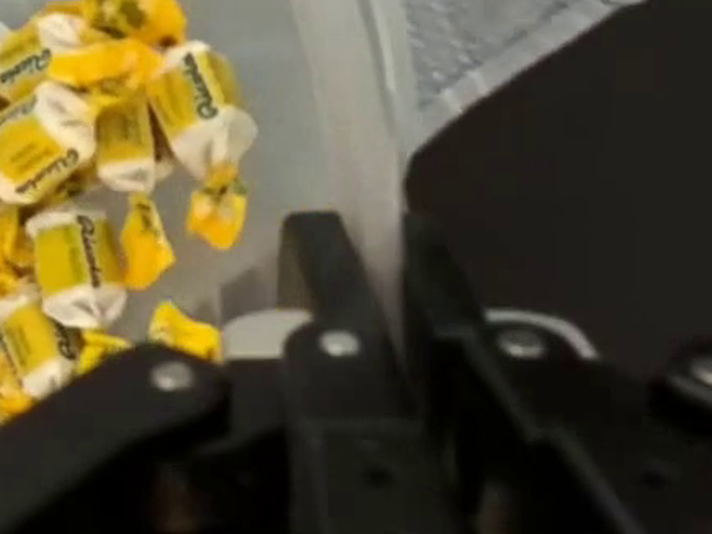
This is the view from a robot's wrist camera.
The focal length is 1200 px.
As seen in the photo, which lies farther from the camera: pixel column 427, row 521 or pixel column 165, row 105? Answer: pixel column 165, row 105
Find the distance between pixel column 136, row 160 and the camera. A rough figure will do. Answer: 9 inches
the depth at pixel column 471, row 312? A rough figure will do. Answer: 6 inches
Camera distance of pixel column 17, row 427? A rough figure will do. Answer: 4 inches
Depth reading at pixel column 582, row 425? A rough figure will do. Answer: 4 inches
